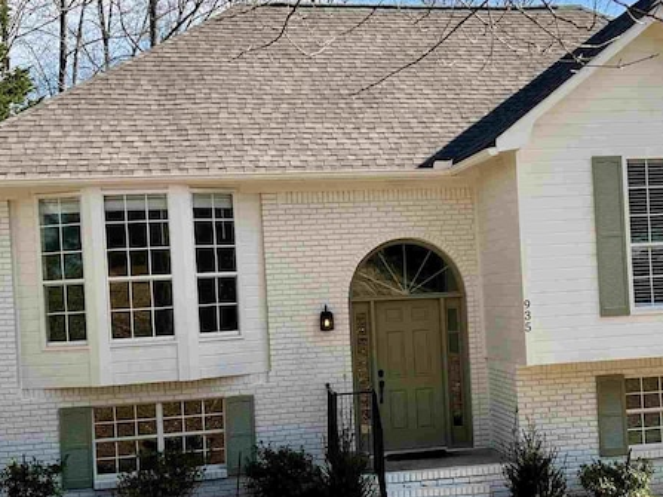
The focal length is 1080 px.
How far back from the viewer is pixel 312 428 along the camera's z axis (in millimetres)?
15124

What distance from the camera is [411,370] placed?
620 inches

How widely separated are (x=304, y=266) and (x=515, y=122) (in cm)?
375

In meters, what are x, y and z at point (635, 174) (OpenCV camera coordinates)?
(3.93, -0.97, 13.71)

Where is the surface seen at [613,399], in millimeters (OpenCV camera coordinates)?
(3786, 2036, 14184)

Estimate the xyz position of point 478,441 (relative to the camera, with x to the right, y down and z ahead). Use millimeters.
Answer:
(2130, 2807, 15524)

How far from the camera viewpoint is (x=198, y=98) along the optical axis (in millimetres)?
16152

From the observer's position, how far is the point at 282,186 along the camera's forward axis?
49.7 ft

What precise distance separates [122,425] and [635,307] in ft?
23.3

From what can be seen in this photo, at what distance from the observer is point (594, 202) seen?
13544mm

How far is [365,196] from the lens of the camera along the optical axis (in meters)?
15.4

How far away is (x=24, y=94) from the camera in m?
24.2

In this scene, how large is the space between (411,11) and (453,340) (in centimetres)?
603

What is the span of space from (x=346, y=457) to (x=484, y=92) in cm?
646

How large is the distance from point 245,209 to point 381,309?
7.90 ft

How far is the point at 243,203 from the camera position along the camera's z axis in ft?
49.7

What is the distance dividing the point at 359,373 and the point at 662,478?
452 centimetres

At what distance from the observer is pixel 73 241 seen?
579 inches
